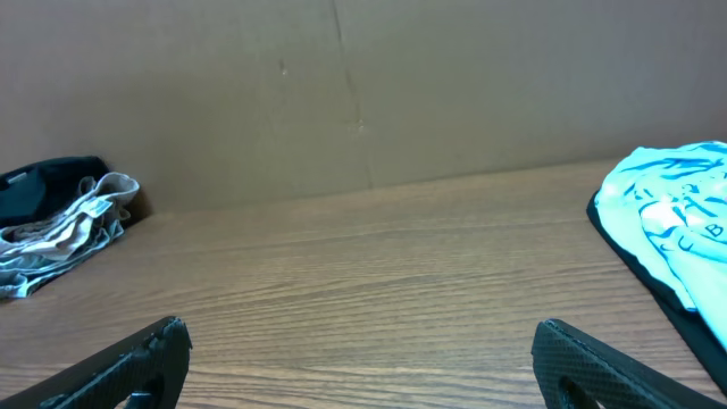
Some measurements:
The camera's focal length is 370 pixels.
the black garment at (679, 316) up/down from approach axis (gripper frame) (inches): down: 5.0
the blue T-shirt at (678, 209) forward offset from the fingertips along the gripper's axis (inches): 10.6
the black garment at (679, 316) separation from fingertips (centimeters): 31.6
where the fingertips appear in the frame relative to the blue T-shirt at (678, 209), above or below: below
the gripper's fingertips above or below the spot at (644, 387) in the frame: above
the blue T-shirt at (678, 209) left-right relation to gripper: right
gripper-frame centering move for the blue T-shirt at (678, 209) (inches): right: 12.8, down: 3.6
